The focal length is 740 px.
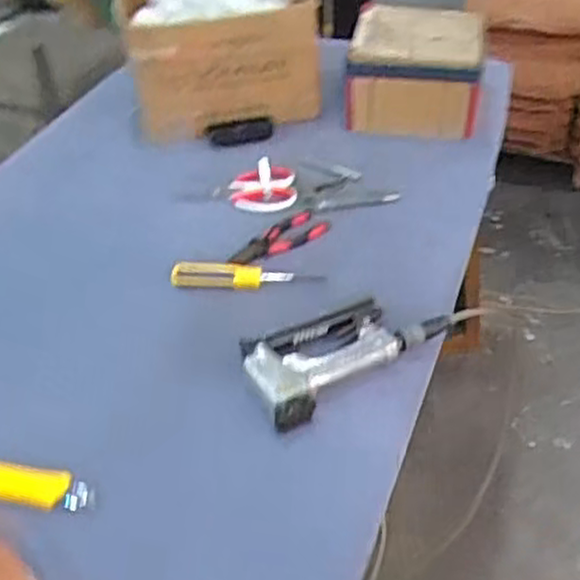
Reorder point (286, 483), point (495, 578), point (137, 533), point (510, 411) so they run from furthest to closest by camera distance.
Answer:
point (510, 411) → point (495, 578) → point (286, 483) → point (137, 533)

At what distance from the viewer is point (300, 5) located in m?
1.210

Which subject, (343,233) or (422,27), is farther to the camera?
(422,27)

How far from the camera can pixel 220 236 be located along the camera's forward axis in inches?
44.06

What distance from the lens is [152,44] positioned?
116.5cm

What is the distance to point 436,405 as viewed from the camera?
1739 millimetres

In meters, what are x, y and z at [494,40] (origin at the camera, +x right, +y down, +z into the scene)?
(0.608, -0.741, 2.248)

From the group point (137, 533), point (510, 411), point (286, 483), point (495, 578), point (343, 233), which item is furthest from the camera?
point (510, 411)

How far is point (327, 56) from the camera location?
4.098ft

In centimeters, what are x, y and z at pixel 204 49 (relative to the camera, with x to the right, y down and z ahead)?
(-12.9, -36.2, 114.7)

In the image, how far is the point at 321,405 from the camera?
2.739 ft

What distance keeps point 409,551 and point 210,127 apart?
0.907 metres

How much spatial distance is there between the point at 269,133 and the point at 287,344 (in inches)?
20.56

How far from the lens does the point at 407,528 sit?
150.2 cm

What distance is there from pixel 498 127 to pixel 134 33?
0.570 metres

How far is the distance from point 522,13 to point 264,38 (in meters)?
1.336

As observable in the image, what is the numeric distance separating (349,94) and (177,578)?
85.7cm

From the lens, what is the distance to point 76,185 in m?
1.200

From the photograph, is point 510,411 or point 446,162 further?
point 510,411

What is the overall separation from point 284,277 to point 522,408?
1010 mm

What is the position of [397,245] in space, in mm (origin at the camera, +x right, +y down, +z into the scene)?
(153, -64, 1067)

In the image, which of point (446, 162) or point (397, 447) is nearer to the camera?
point (397, 447)

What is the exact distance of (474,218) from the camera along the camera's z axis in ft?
3.590
